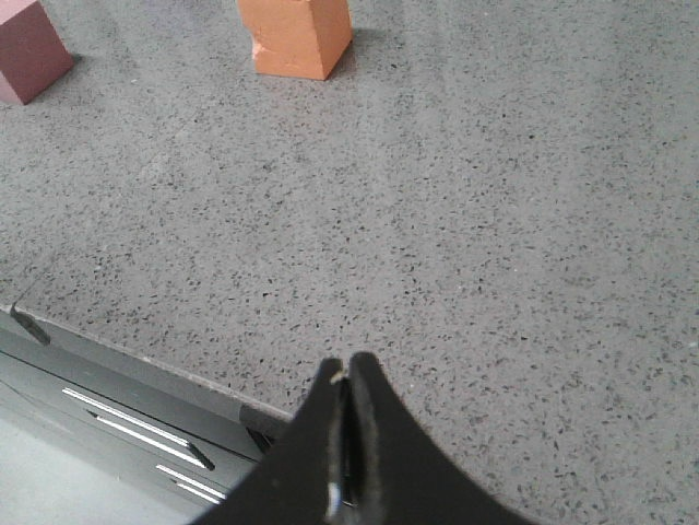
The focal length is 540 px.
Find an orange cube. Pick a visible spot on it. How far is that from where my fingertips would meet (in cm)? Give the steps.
Where the fingertips would meet: pixel (359, 397), depth ≈ 11.7 cm
Orange cube: pixel (301, 37), depth ≈ 38.8 cm
Ahead = object depth - fingertip depth = 38.8 - 11.7 = 27.1 cm
Right of the fingertips ≈ -3.5 cm
Down from the fingertips ≈ -18.4 cm
Straight-line distance = √(ahead² + right² + down²) = √(27.1² + (-3.5)² + (-18.4)²) = 32.9 cm
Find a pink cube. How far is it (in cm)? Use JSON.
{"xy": [35, 59], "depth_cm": 43.9}
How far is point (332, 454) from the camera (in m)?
0.077
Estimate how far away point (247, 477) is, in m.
0.071
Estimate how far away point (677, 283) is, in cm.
25.8
